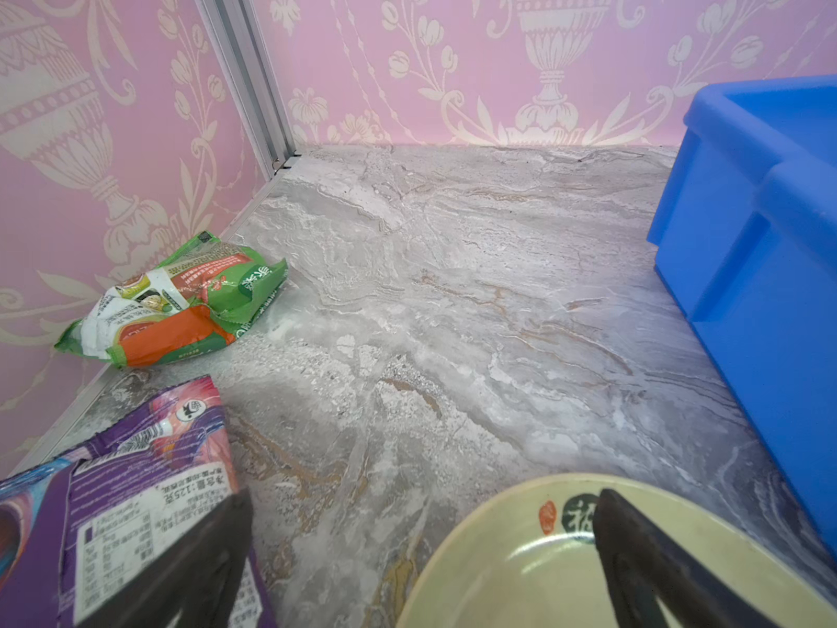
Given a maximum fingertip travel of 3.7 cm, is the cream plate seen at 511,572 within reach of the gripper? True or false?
False
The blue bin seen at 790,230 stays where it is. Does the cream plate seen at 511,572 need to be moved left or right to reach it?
right
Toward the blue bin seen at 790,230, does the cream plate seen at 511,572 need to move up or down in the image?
up
